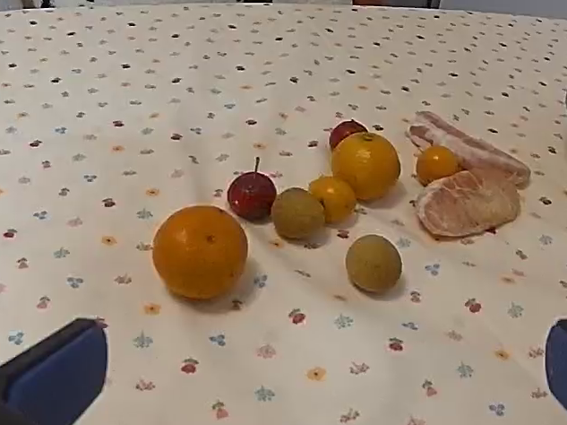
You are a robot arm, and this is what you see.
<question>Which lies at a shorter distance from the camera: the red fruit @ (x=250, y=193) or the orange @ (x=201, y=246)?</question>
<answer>The orange</answer>
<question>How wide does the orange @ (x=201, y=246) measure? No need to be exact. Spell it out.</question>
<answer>Four centimetres</answer>
